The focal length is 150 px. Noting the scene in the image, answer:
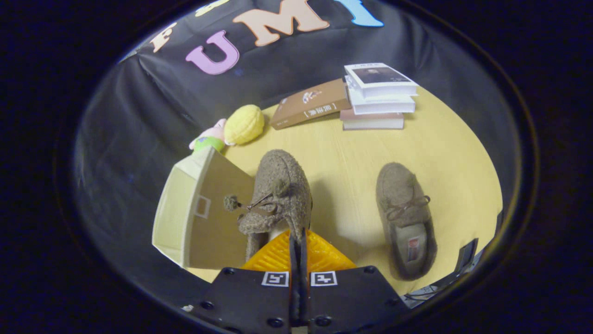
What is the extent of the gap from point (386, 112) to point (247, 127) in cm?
42.3

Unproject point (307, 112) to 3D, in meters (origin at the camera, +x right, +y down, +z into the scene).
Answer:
(0.021, -0.203, 0.411)

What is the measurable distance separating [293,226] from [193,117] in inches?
43.61

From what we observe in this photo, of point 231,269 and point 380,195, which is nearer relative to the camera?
point 231,269

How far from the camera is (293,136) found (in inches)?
17.70

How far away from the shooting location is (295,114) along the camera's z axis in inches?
16.77

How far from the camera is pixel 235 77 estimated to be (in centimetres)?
60.2

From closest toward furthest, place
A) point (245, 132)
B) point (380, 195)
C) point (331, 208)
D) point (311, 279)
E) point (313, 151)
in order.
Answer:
point (311, 279) < point (380, 195) < point (331, 208) < point (313, 151) < point (245, 132)

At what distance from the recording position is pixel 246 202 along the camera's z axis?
34.0 centimetres

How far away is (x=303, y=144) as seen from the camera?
41.9cm

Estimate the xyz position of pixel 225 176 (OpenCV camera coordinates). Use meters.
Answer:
(-0.158, 0.009, 0.293)

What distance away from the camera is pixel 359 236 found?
0.812ft

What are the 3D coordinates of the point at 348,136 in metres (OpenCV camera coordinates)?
(0.126, -0.110, 0.373)

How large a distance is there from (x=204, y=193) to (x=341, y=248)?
10.94 inches

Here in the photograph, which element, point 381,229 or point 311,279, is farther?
point 381,229

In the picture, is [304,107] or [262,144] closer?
[304,107]

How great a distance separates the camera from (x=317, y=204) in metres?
0.320

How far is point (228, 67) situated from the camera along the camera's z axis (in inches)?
21.30

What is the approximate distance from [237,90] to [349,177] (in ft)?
2.600

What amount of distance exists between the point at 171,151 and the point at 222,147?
1.448 feet

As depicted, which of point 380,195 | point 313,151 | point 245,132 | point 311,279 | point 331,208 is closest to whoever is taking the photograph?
point 311,279

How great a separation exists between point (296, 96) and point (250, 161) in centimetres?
31.9

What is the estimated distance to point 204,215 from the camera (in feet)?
0.716
